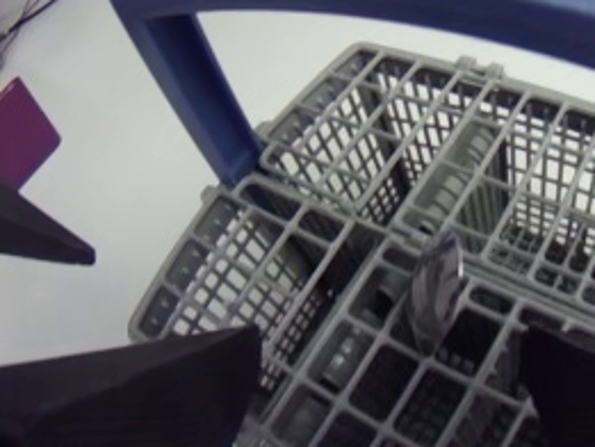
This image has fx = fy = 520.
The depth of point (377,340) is 13.7 cm.
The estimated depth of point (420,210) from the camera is 15.5 cm.
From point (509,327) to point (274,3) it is 9.8 cm.
